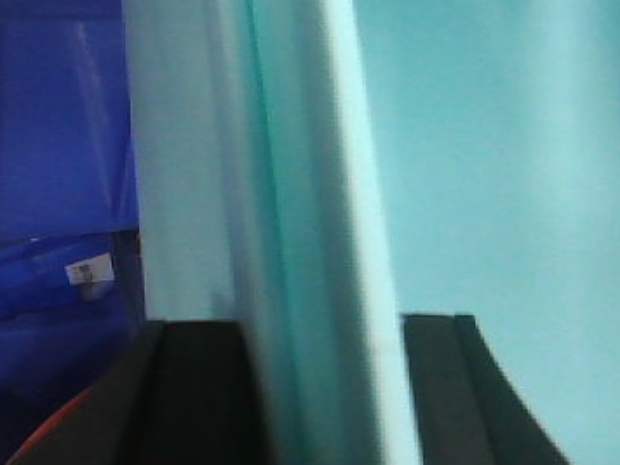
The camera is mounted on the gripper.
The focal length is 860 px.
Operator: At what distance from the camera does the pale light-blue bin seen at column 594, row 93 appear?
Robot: I'd say 23.2 cm.
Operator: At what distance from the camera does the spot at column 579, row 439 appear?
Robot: I'd say 22.0 cm.
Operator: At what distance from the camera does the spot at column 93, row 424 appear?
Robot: I'd say 8.8 cm.
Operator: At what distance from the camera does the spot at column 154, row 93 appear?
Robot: I'd say 18.3 cm.
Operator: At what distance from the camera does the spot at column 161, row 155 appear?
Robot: I'd say 17.8 cm.
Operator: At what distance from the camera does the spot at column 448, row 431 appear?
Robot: I'd say 8.7 cm.
